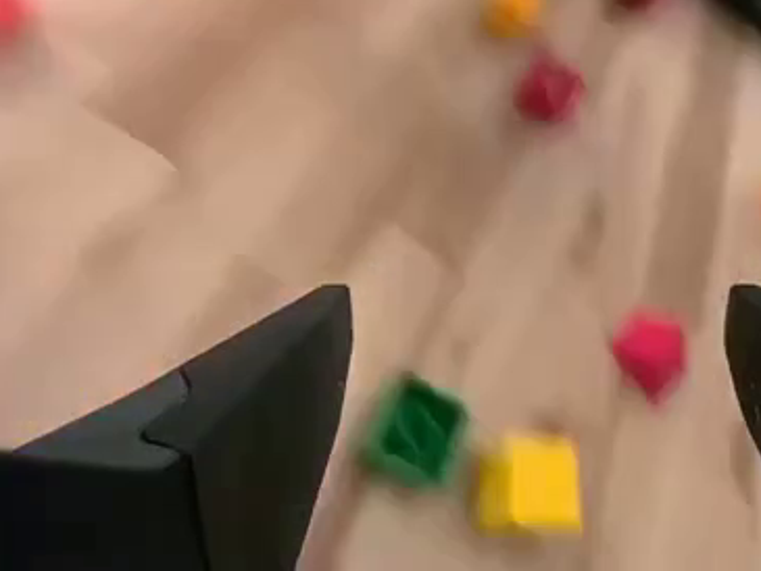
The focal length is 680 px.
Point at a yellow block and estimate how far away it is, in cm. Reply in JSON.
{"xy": [528, 494], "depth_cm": 24.5}
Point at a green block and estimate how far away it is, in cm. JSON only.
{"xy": [411, 447], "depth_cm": 24.6}
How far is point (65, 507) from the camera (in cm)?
4.3
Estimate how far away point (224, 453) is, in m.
0.064
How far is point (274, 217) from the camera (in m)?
0.280
